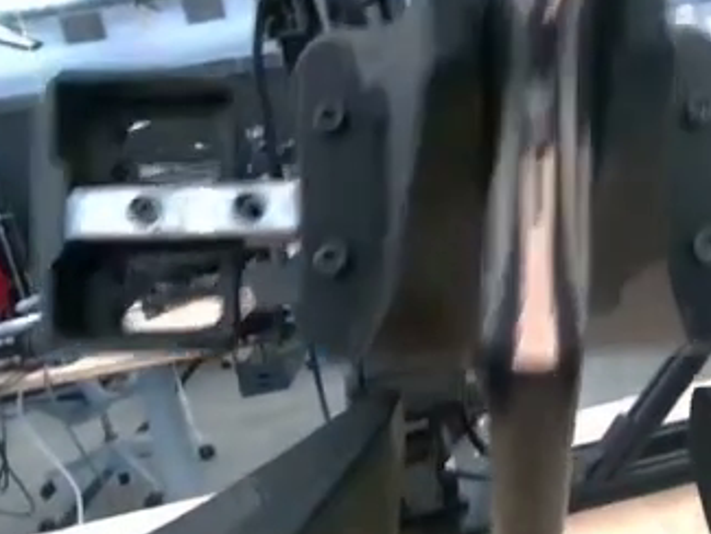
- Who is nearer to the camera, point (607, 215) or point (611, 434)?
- I'd say point (607, 215).
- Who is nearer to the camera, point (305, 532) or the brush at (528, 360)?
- I'd say point (305, 532).
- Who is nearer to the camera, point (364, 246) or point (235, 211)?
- I'd say point (364, 246).
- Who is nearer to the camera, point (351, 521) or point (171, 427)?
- I'd say point (351, 521).
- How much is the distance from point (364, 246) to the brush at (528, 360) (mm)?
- It comes to 35 mm.
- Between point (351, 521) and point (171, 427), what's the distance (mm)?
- It's about 2163 mm.
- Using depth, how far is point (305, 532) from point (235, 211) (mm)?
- Approximately 94 mm.
